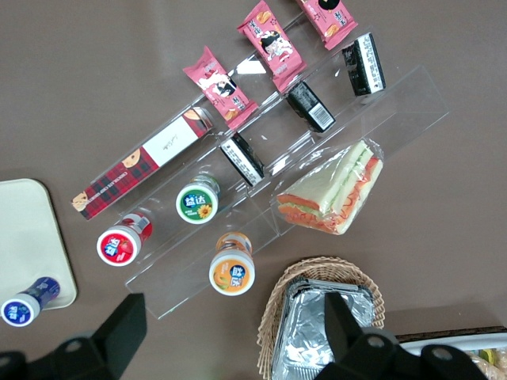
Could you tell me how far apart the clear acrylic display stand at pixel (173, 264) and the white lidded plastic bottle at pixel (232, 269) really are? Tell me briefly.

About 0.283 m apart.

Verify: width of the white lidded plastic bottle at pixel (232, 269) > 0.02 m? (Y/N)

Y

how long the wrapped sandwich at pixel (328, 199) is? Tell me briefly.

Roughly 0.146 m at its longest.

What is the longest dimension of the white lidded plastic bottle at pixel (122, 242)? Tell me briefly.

Best guess, 0.088 m.

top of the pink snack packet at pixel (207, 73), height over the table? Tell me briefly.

Its top is 0.068 m up.

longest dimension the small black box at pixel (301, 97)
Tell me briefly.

0.072 m or so.

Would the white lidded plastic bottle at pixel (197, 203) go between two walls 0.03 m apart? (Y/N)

N

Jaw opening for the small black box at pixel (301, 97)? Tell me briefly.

I'd put it at 0.033 m.

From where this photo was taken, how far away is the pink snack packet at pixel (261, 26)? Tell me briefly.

The depth is 0.456 m.

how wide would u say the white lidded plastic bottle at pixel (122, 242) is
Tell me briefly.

About 0.051 m, judging by the image.

